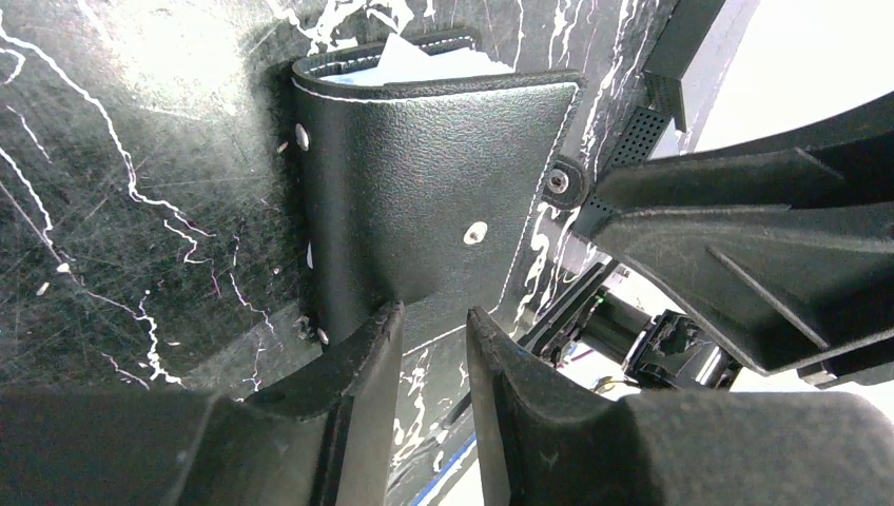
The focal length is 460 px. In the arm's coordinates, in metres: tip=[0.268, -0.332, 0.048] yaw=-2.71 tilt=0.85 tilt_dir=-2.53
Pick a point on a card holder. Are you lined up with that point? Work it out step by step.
Card holder: pixel (429, 153)
Spot straight below the gripper: (415, 300)
Gap right in the image: about 0.004 m
Gap up in the image: about 0.054 m
Image right, in the arm's axes = (cos(yaw), sin(yaw)) = (cos(-2.71), sin(-2.71)) = (-0.908, -0.418)
Image up, in the arm's axes = (-sin(yaw), cos(yaw)) = (0.418, -0.908)
Move = gap right * image right + gap up * image up = 0.004 * (-0.908, -0.418) + 0.054 * (0.418, -0.908) = (0.019, -0.051) m
Target = tip + move = (0.268, -0.332) + (0.019, -0.051) = (0.287, -0.383) m
Length of the move = sqrt(0.019^2 + (-0.051)^2) = 0.054 m
Lined up (within 0.02 m)? 0.054 >= 0.02, so no
